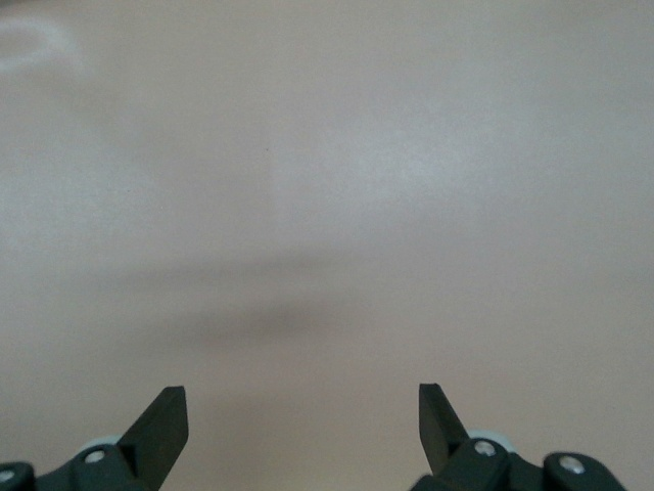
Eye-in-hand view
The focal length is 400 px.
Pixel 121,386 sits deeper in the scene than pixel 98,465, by 55.6 cm.
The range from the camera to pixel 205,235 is 62.2 cm.
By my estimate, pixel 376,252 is 61.8 cm from the camera.
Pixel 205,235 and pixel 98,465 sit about 54.4 cm from each other.
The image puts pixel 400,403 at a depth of 64.9 cm.
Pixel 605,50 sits 56.8 cm from the camera.
